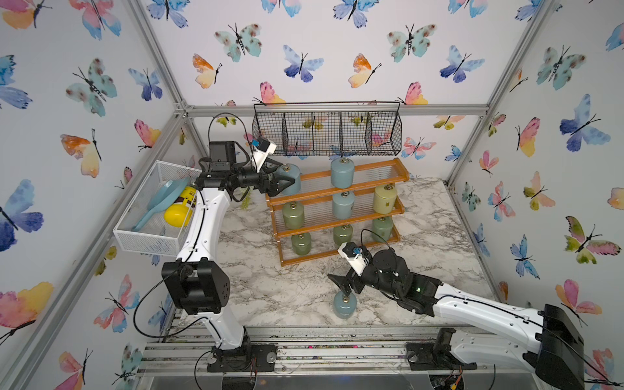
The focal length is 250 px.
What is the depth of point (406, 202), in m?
1.165
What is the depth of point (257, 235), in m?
1.043
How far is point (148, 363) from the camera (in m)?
0.750
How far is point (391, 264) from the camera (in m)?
0.553
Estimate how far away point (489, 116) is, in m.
0.958
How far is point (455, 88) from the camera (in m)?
0.902
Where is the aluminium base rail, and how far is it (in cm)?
(348, 350), 78.0 cm
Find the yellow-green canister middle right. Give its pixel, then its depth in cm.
(384, 199), 87.1 cm
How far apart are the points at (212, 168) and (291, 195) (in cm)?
25.4
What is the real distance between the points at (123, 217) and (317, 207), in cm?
57.9
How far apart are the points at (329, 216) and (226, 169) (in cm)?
42.7
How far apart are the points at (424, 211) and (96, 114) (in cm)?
119.5
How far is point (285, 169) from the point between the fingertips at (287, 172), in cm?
1.1
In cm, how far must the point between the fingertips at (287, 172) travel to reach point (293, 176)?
2.6
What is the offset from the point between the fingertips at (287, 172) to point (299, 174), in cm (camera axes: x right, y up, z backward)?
3.7, -0.6, 0.3
